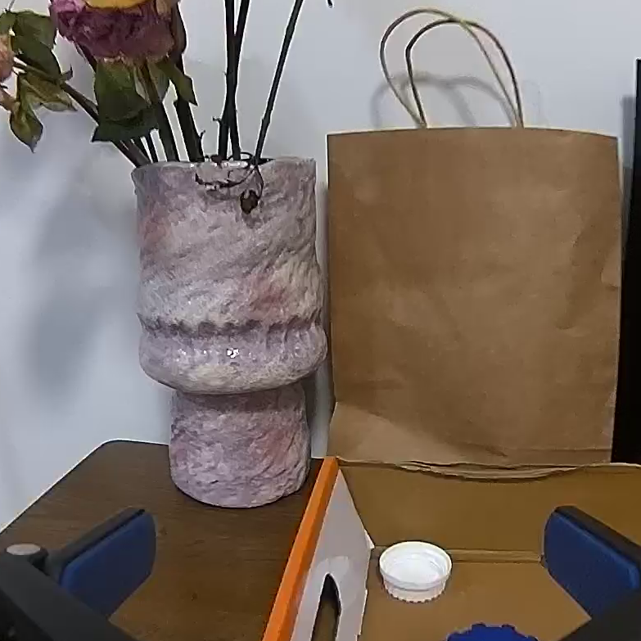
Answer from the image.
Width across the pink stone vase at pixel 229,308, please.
125 mm.

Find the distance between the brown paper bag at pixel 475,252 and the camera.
401 mm.

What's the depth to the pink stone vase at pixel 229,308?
373 mm.

